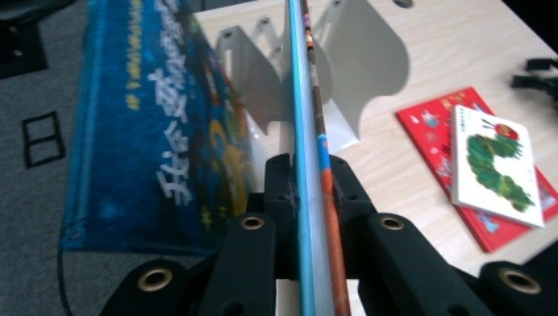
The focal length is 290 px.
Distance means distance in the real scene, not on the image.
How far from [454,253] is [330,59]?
0.329m

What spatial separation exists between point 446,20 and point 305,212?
2.321ft

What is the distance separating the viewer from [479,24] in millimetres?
617

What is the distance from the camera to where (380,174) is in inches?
16.96

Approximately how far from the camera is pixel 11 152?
1013mm

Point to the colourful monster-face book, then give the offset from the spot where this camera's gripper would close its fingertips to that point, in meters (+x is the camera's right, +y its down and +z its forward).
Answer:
[329, 217], offset (0.004, 0.009, -0.037)

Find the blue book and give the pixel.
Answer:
(152,132)

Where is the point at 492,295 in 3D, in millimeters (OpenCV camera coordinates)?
(41, 26, 55)

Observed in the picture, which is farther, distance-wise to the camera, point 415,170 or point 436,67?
point 436,67

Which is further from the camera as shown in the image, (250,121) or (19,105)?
(19,105)

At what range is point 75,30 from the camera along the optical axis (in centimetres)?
127.5

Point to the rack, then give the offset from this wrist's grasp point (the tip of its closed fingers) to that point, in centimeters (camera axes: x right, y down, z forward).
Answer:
(355, 65), offset (9.5, -13.4, 27.6)

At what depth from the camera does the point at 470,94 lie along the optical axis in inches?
20.16

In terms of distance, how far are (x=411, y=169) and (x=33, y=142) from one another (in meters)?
1.255

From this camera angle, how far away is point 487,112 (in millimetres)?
500

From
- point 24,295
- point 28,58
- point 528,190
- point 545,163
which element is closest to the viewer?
point 528,190

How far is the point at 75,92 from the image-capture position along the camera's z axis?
1.145 metres

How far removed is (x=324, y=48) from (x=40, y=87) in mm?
1252

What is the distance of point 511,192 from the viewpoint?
0.420 m

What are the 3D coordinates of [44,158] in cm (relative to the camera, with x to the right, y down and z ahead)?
(-84.4, 0.2, 101.7)
